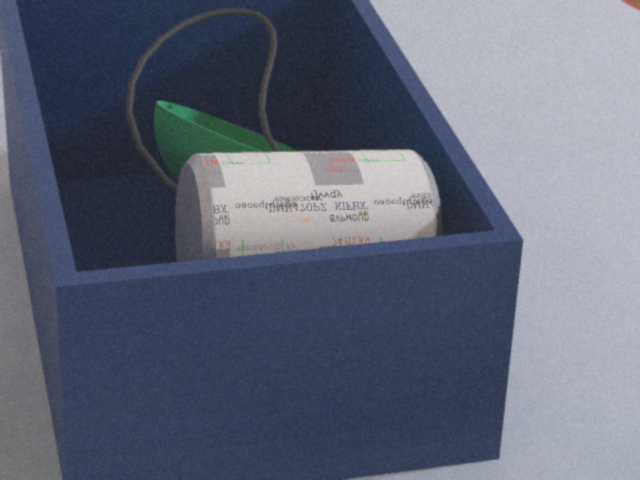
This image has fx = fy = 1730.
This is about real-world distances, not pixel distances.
The straight-line distance between the point at (225, 172) and the point at (135, 346) is 9 cm.
Seen from the camera, the point at (34, 350) lies at a depth of 87 cm.
From the viewpoint of this photo, the point at (154, 221) is 97 cm away.
The point at (135, 346) appears at a camera distance of 73 cm.
The point at (225, 172) sits 76 cm from the camera.
The estimated depth of the point at (601, 88) from the camera is 114 cm.
